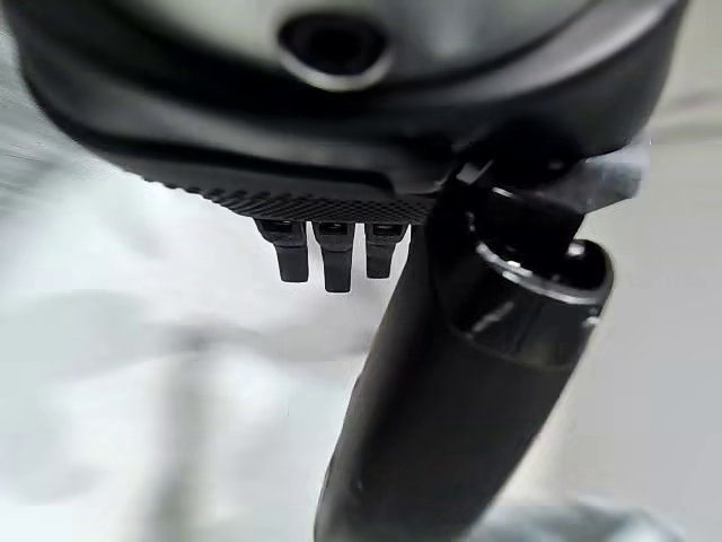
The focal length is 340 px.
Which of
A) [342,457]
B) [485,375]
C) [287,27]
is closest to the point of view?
[287,27]

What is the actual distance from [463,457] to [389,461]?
1.7 centimetres

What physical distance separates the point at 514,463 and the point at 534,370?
0.97 inches

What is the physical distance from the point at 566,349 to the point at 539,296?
0.013 meters

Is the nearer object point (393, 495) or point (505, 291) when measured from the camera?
point (505, 291)

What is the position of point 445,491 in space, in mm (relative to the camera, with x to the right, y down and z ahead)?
(14, 44, 72)

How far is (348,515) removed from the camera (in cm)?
9.1

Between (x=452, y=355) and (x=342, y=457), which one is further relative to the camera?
(x=342, y=457)

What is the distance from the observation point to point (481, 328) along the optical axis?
6.0cm

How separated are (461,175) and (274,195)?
37 millimetres

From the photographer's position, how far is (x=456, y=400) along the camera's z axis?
0.065 meters

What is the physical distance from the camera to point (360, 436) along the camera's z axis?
8.4 centimetres

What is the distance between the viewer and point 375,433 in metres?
0.079

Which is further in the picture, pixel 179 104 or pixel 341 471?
pixel 341 471

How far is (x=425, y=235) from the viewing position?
0.217 ft

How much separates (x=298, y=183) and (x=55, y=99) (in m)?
0.039

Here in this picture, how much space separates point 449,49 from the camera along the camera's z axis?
0.044m

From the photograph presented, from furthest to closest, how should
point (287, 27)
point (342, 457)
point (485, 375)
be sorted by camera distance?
point (342, 457)
point (485, 375)
point (287, 27)

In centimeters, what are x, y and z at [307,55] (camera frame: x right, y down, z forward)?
(-0.9, -2.9, 4.4)

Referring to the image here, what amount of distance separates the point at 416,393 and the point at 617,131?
57 mm

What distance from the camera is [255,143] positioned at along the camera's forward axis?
5.3 centimetres

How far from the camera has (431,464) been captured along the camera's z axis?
71 millimetres

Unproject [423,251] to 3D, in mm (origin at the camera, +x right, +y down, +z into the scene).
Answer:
(9, -6, 66)
